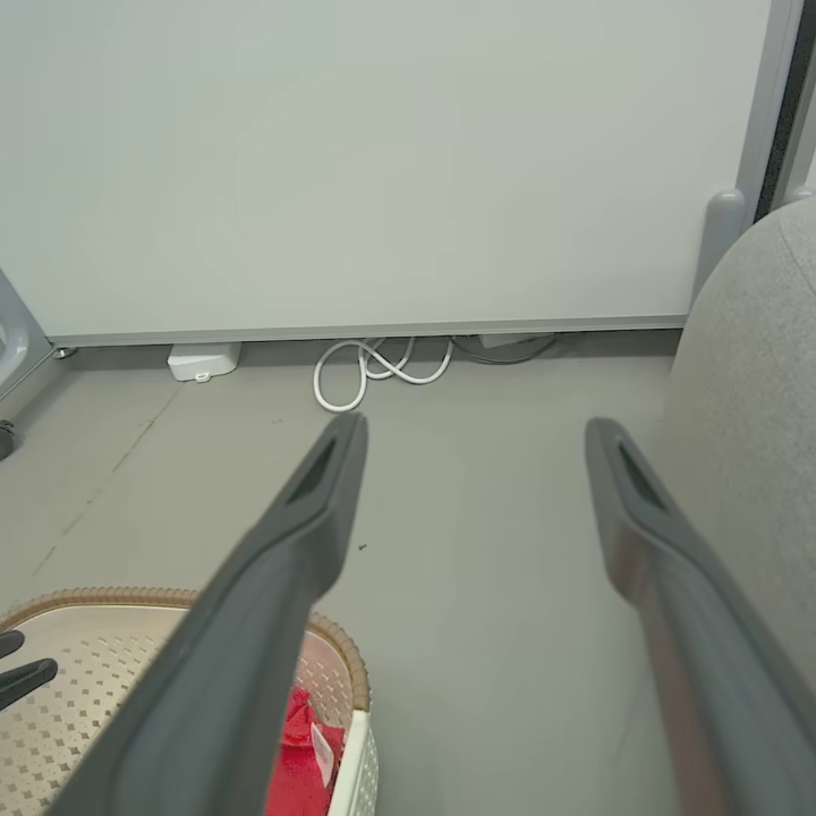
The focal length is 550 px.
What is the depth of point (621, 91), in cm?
53.5
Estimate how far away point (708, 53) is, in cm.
50.8
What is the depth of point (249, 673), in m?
0.063
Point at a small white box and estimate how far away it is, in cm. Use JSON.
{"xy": [205, 362], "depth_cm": 80.8}
